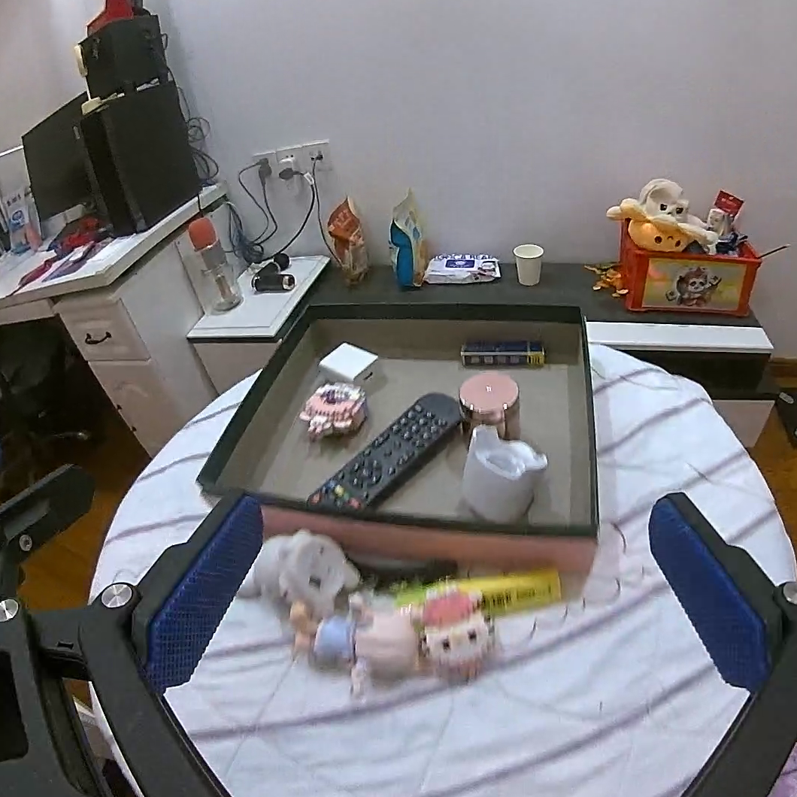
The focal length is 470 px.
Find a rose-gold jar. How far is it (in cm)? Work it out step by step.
Pixel: (489, 398)
Edge pixels: (460, 406), (518, 406)
Size in pixels = 518 - 460 = 58 px
Real size ≈ 4.2 cm
Distance = focal length × real size / size in pixels = 470 × 4.2 / 58 = 34.0 cm
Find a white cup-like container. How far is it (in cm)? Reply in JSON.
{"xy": [530, 252], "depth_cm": 113.3}
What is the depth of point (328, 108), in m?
1.063
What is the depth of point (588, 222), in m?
1.172
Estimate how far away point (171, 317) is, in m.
1.050
